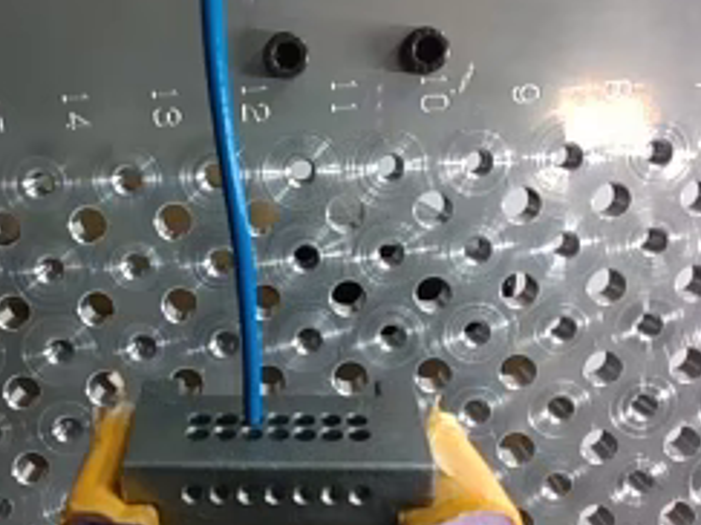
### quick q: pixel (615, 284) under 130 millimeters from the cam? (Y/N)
N

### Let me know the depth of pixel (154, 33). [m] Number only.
0.191

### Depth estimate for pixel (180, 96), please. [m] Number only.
0.194

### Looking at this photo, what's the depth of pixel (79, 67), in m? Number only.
0.191

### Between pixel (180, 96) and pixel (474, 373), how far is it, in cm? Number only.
9.5

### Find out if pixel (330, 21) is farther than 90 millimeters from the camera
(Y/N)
Y

